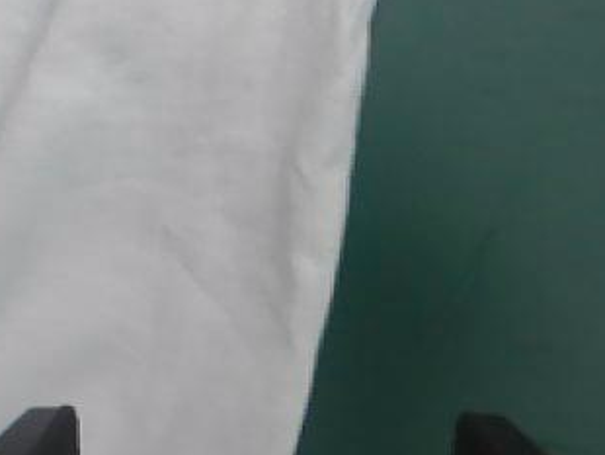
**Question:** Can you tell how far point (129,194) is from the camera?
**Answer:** 0.22 metres.

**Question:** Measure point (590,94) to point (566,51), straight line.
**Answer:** 0.01 metres.

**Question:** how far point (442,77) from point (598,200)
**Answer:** 0.04 metres.

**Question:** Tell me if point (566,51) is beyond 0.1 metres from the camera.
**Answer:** Yes.

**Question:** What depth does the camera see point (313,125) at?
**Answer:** 0.21 metres.

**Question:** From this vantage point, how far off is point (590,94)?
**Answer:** 0.21 metres.

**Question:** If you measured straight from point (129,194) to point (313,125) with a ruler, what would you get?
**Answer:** 0.04 metres.

